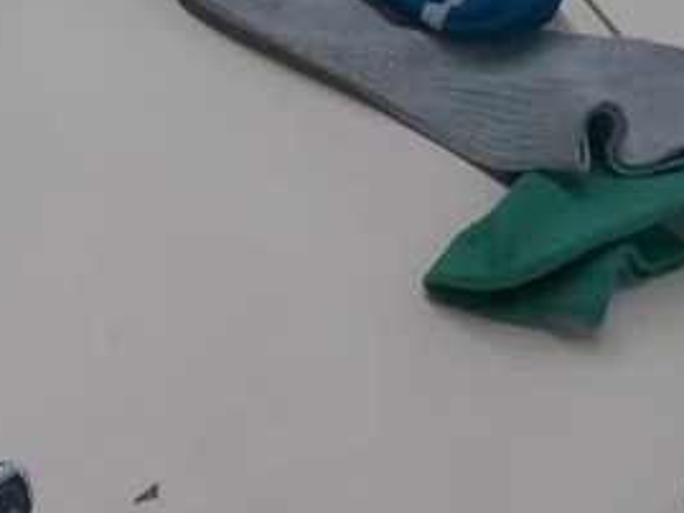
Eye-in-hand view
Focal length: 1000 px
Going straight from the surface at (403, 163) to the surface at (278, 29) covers 6.5 centimetres.
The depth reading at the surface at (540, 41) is 36.0 centimetres.
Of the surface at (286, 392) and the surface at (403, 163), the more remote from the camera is the surface at (403, 163).
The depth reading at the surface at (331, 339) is 25.6 centimetres.
